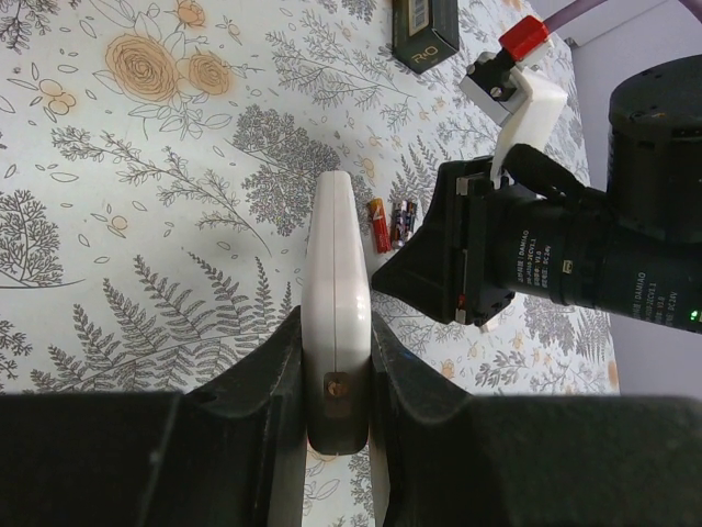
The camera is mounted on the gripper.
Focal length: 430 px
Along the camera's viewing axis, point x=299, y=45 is 327mm out.
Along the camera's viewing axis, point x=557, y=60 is 723mm out.
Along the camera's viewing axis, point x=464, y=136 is 471mm out.
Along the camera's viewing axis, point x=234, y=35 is 287mm out.
